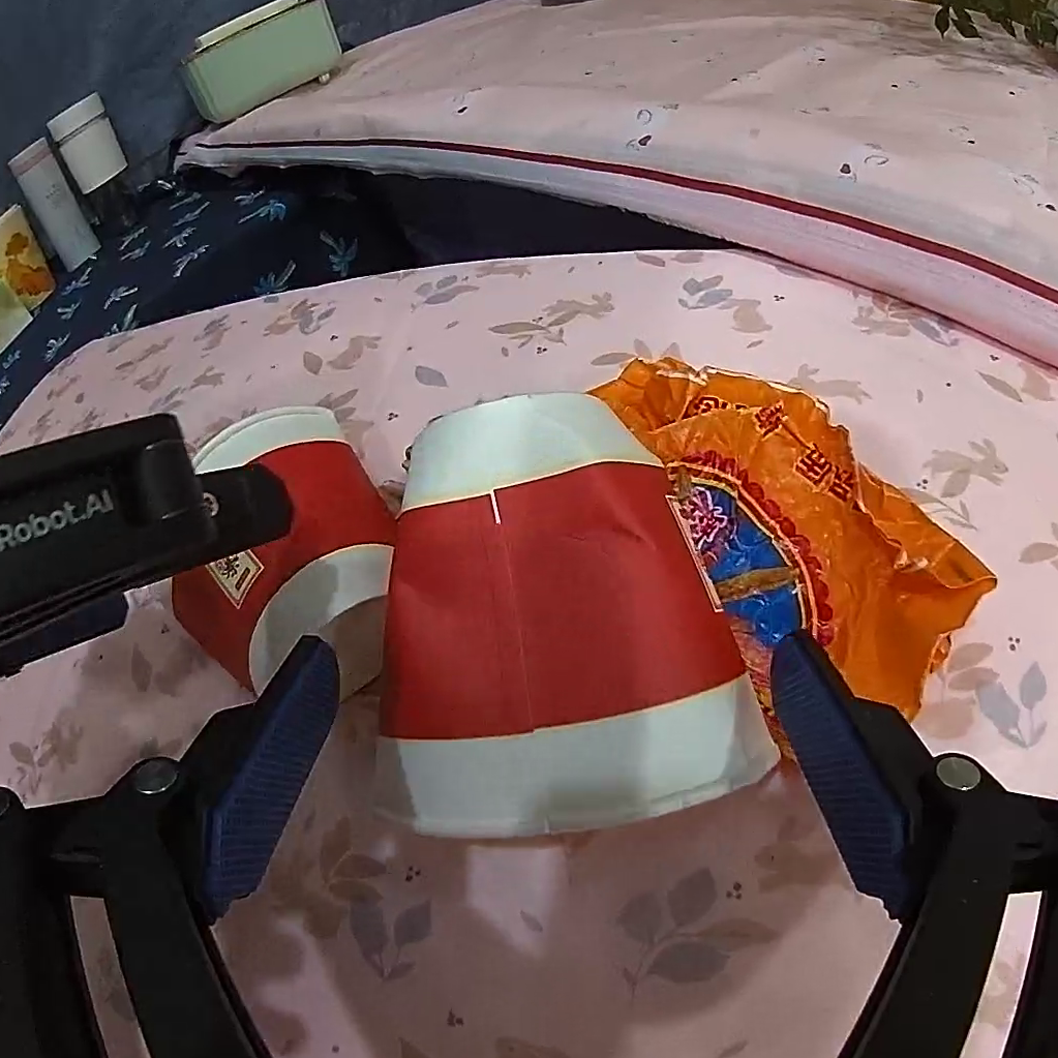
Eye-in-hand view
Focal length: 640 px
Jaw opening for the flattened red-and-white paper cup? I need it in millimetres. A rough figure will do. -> 69 millimetres.
